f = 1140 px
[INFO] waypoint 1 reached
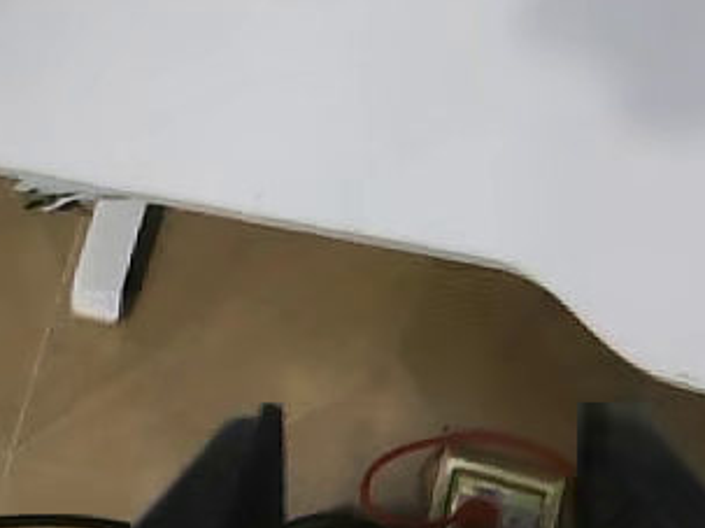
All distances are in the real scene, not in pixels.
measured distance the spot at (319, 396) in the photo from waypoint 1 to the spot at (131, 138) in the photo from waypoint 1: 0.813 meters.
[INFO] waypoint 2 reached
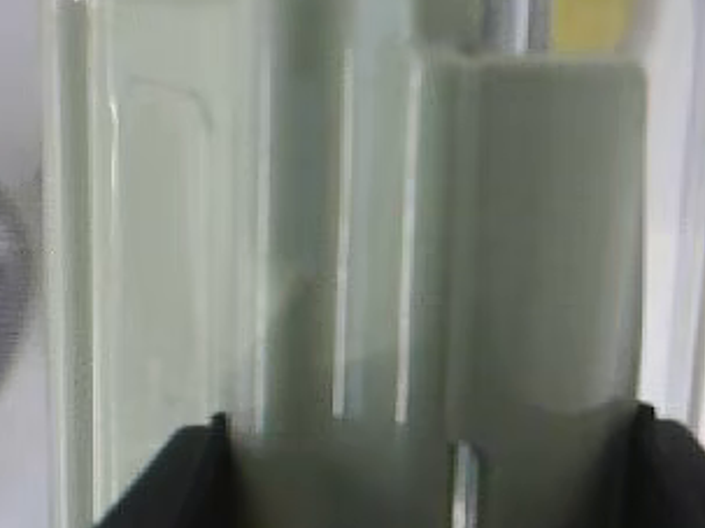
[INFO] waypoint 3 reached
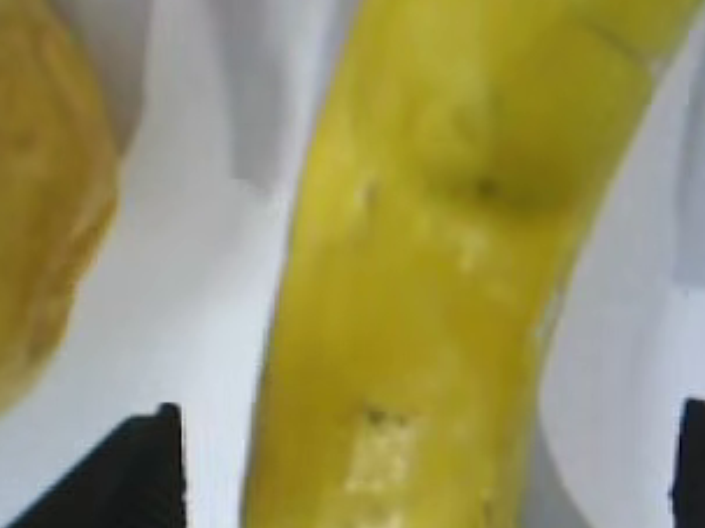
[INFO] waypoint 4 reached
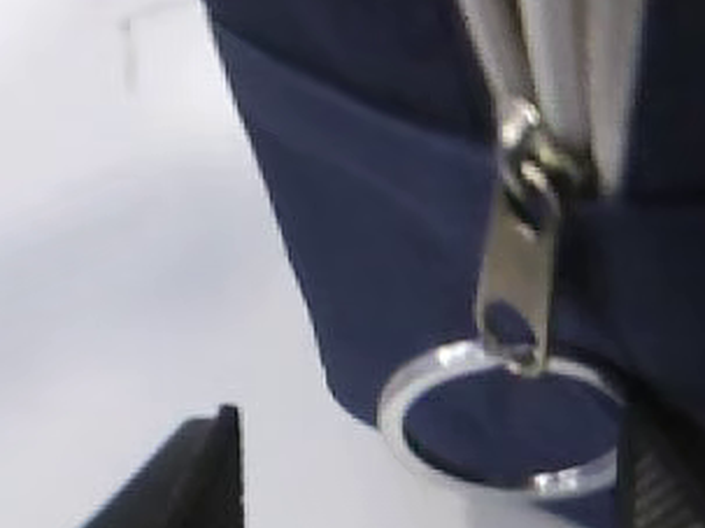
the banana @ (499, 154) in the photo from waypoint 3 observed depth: 0.105 meters.
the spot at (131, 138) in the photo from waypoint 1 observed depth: 0.404 meters.
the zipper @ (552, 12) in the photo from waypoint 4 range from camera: 0.079 meters.
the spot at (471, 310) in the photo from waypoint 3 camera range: 0.111 meters.
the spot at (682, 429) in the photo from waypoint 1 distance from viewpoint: 1.079 meters.
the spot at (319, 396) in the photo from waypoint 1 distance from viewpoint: 1.196 meters.
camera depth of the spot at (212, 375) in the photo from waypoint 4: 0.229 meters.
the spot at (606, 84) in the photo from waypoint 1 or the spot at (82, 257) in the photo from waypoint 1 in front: The spot at (606, 84) in the photo from waypoint 1.
